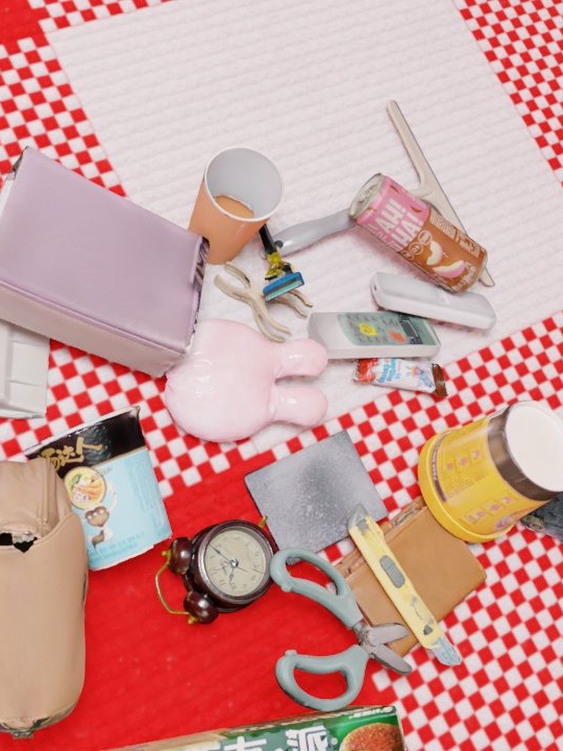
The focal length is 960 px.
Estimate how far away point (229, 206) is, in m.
0.897
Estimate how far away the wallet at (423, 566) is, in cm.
92.3
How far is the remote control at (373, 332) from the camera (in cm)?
98.2
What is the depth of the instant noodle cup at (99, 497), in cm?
83.5
